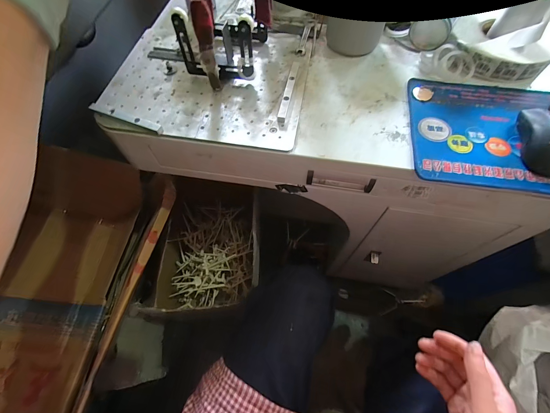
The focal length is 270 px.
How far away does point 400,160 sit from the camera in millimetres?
388

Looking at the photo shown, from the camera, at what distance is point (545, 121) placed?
1.236ft

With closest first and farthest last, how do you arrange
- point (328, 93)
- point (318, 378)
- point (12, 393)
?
point (328, 93)
point (12, 393)
point (318, 378)

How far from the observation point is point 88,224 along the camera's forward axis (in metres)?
0.757

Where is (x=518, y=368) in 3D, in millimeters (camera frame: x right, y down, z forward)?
(395, 264, 431)

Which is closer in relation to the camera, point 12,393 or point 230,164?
point 230,164

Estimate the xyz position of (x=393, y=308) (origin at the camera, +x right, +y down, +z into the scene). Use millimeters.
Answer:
(433, 371, 969)

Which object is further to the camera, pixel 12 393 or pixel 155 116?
pixel 12 393

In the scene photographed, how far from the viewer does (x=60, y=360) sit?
62.5 centimetres

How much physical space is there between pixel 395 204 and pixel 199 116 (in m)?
0.373

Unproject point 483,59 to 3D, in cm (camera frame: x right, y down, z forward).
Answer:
(35.7, -25.1, 45.3)

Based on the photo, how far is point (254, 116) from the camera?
1.411ft

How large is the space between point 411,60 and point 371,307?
83.3cm

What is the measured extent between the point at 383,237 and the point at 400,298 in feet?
1.701

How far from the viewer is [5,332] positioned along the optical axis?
0.616 meters

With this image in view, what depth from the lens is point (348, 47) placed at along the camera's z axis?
512mm

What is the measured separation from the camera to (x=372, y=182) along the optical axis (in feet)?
1.396

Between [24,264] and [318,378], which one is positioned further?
[318,378]

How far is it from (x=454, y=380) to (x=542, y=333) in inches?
10.05

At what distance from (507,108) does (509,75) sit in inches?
2.75

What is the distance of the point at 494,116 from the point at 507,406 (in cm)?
39.8

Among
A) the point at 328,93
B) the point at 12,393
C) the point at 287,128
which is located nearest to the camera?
the point at 287,128

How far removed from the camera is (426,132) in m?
0.412
